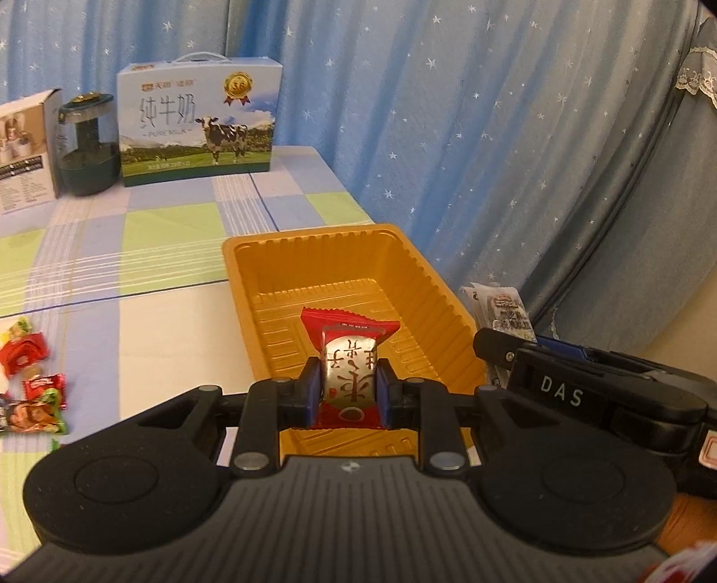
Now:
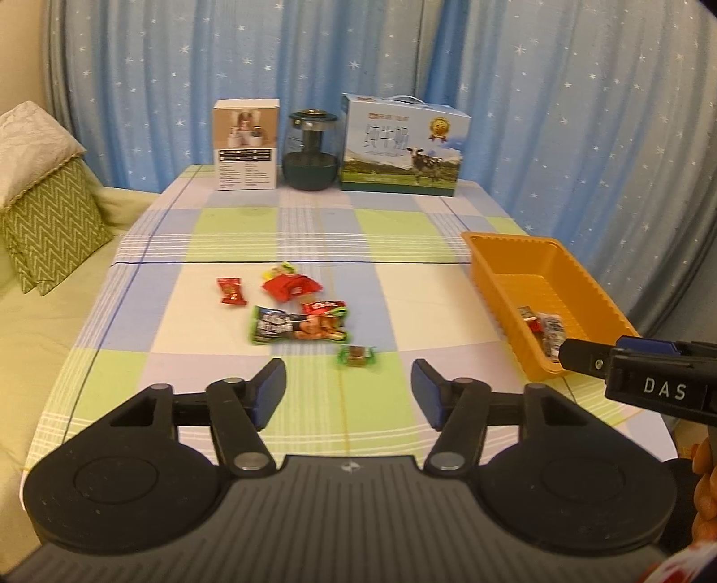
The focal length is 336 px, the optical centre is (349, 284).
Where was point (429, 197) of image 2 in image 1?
[233, 178]
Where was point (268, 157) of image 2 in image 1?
[40, 165]
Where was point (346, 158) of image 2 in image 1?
[122, 147]
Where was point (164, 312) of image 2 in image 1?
out of view
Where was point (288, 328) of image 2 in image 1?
[3, 422]
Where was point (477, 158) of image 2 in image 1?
[316, 117]
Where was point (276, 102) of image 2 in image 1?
[43, 97]
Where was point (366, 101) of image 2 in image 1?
[141, 70]
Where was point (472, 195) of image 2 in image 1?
[297, 166]
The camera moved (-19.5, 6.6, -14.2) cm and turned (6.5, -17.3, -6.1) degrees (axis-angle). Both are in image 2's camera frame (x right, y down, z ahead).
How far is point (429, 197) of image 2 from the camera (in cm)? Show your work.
Match in image 1: (233, 178)
Lens distortion: too large to triangulate
Depth by eye ≈ 73.7 cm
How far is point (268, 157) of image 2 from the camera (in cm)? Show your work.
Match in image 1: (40, 165)
Lens distortion: too large to triangulate
Depth by eye ≈ 64.7 cm
